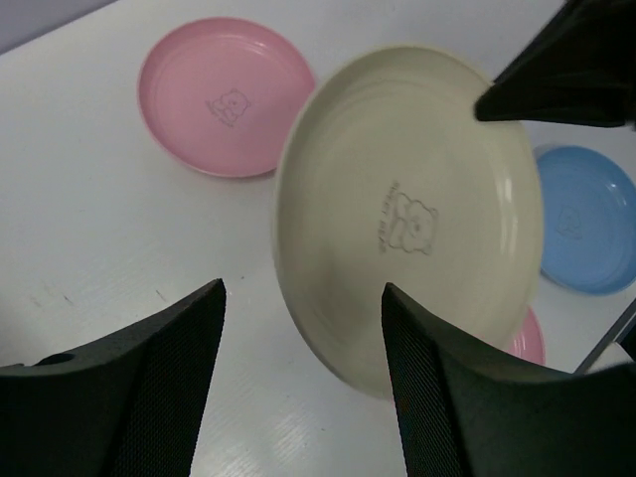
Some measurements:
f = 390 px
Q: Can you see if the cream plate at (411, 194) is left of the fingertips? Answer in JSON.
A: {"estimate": false}
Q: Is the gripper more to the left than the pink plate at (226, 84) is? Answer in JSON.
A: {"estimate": false}
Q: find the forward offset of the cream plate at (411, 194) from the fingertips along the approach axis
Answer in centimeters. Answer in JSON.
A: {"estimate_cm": 8.7}
